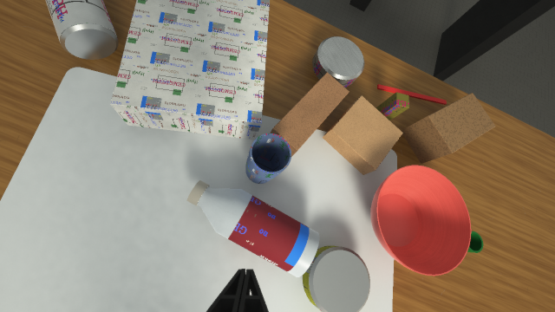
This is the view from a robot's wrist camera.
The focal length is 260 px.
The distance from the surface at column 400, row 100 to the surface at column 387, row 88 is 0.086 meters.
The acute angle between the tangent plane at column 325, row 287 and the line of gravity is 90 degrees.
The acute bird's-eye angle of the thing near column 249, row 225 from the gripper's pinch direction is 27 degrees.
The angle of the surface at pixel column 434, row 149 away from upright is 0 degrees.
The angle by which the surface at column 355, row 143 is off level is 1 degree.
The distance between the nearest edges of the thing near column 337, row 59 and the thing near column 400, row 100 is 0.060 meters.
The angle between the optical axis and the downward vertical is 20 degrees.
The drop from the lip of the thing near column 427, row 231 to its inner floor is 0.062 meters.
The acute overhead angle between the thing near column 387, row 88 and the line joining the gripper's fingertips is 5 degrees.
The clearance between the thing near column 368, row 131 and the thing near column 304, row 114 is 0.017 meters.
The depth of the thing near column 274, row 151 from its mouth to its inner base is 0.083 meters.
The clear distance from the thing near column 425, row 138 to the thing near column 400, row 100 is 0.031 meters.
